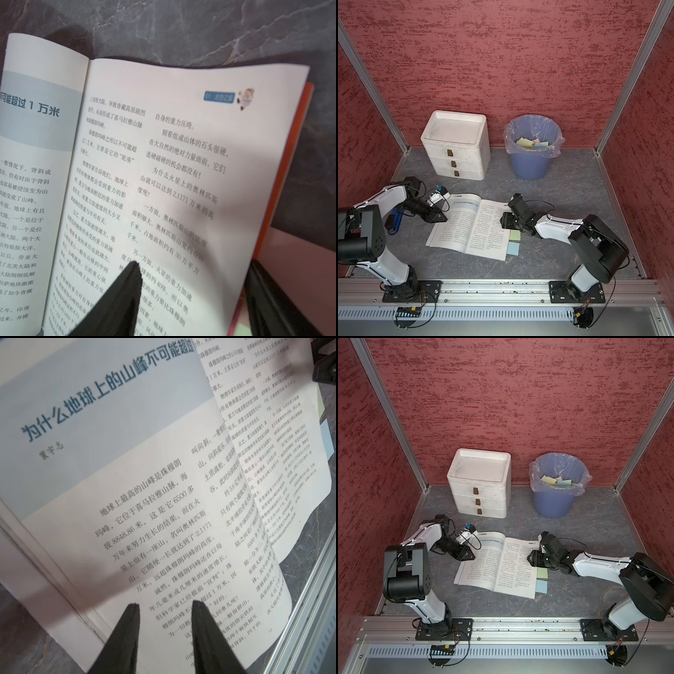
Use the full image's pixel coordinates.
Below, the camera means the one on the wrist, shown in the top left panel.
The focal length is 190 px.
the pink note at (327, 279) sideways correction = 6.5 centimetres right
